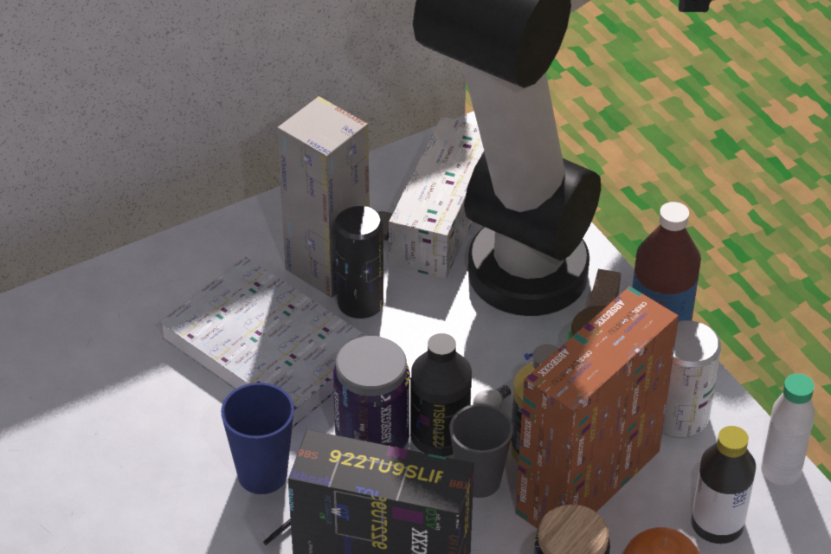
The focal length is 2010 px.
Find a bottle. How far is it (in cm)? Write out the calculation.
Location: (724, 487)
Endpoints: (698, 480), (752, 489)
Size in the image = √((752 - 698)² + (489 - 480)²) = 55 px
Physical size ≈ 5.4 cm
Depth = focal length × physical size / size in the image = 2010 × 5.4 / 55 = 197.3 cm
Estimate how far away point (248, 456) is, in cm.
205.6
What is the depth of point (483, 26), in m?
1.90
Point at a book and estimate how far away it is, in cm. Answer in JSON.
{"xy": [261, 335], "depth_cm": 223.2}
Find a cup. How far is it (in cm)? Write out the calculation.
Location: (482, 444)
Endpoints: (452, 444), (506, 456)
Size in the image = √((506 - 452)² + (456 - 444)²) = 55 px
Physical size ≈ 5.8 cm
Depth = focal length × physical size / size in the image = 2010 × 5.8 / 55 = 212.0 cm
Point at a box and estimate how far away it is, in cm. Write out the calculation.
Location: (435, 202)
Endpoints: (408, 183), (464, 208)
Size in the image = √((464 - 408)² + (208 - 183)²) = 61 px
Physical size ≈ 7.5 cm
Depth = focal length × physical size / size in the image = 2010 × 7.5 / 61 = 247.1 cm
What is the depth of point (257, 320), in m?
2.25
